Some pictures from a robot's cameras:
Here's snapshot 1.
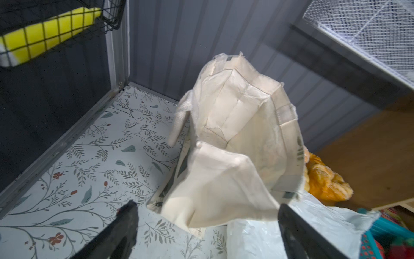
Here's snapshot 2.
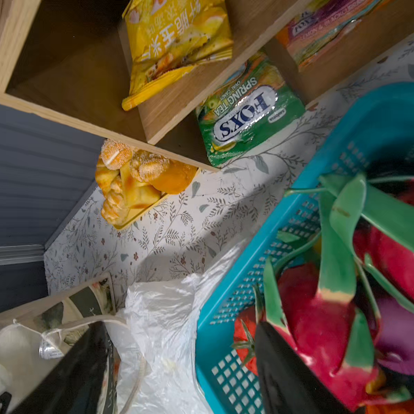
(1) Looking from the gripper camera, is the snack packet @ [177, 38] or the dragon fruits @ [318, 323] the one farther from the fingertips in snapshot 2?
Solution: snack packet
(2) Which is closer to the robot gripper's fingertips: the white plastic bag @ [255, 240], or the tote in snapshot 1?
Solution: tote
